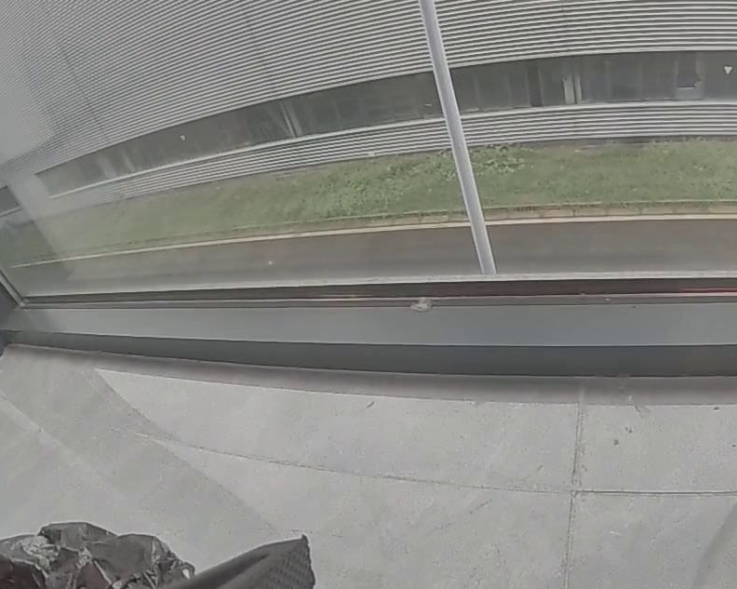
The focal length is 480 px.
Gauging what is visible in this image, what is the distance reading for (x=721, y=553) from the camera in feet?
0.89

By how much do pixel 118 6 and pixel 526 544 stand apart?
642mm

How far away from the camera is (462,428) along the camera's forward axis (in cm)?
45.2

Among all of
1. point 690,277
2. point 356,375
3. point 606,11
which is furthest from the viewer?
point 356,375

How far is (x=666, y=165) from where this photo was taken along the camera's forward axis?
34.9 cm

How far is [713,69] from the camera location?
0.931 ft

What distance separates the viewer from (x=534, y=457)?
0.40m

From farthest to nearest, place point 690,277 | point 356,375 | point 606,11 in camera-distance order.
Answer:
point 356,375 > point 690,277 > point 606,11

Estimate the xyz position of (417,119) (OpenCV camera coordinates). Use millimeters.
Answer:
(38, -156, 424)

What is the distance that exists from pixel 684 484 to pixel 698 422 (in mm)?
62

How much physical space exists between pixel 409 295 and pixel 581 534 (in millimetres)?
308

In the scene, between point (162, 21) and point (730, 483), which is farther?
point (162, 21)

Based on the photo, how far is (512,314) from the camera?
47.1 centimetres

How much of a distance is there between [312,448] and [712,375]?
0.41 meters

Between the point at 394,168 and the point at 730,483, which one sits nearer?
the point at 730,483

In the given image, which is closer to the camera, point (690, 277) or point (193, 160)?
point (690, 277)

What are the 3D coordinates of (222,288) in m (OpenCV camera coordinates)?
(-0.201, -0.007, 0.686)

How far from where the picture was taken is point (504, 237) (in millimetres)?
467

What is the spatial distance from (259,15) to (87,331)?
23.48 inches

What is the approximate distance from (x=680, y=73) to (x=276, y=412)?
522 millimetres

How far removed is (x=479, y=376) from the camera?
48.6 cm

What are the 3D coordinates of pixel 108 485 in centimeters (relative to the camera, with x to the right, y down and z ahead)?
(-33.1, 22.5, 57.6)

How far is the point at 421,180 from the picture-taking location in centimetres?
46.4
